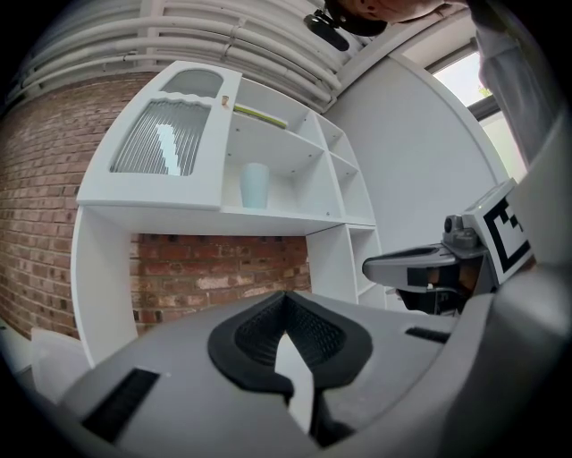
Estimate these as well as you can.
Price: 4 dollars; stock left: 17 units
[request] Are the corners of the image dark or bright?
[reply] The corners of the image are dark.
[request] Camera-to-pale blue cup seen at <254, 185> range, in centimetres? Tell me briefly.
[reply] Around 30.4 centimetres.
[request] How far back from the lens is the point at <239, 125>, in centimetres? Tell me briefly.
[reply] 36.0 centimetres.
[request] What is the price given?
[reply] 4 dollars
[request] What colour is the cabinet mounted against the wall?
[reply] The cabinet is white.
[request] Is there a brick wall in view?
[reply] Yes, there is.
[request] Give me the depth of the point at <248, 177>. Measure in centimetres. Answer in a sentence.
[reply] The camera is 30.7 centimetres from the point at <248, 177>.
